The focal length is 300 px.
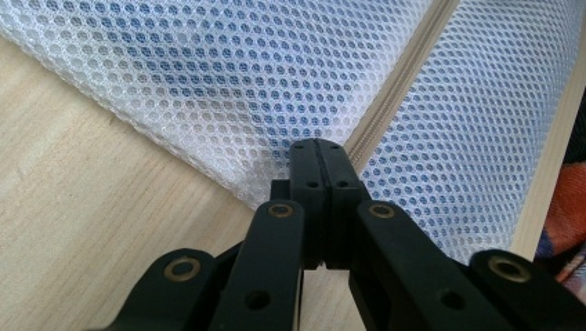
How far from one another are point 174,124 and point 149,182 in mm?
21

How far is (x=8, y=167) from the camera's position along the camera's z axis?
0.088 metres

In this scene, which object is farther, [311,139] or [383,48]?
[383,48]

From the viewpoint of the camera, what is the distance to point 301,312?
105 millimetres

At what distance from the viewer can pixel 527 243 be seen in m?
0.141

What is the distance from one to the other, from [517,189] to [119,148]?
0.157m

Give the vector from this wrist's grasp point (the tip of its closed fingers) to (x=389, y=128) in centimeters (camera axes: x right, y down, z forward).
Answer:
(2.8, -1.7, 0.7)

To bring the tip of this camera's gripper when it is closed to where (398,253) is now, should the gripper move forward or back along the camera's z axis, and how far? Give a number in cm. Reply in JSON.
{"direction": "back", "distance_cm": 5.4}

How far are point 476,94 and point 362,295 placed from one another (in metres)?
0.106

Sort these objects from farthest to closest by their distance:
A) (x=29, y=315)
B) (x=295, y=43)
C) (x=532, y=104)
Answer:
(x=532, y=104) > (x=295, y=43) > (x=29, y=315)

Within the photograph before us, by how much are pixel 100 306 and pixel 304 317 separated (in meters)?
0.065

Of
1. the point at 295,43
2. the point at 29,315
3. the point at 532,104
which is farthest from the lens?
the point at 532,104

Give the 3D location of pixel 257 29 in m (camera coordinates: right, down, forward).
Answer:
(-0.013, -0.049, 0.107)

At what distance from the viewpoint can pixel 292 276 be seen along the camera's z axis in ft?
0.171

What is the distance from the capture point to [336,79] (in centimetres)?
11.5

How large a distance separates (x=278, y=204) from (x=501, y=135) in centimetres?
11.3

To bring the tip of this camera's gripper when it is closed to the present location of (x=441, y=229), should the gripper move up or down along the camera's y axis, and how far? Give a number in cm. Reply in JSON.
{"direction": "down", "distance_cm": 2.1}

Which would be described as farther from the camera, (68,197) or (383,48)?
(383,48)

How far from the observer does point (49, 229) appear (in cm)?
8.8

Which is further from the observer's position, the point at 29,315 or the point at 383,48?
the point at 383,48

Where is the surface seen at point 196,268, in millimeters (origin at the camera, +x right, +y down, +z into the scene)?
(-19, 20, 59)

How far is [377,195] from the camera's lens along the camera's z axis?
10.3cm

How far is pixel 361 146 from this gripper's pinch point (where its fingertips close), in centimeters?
1.8

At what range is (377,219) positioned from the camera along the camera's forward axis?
0.222 feet

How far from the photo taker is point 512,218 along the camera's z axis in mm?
124

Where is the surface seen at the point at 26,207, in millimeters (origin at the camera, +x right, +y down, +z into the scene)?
(-78, 12, 87)

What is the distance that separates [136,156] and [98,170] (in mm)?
12
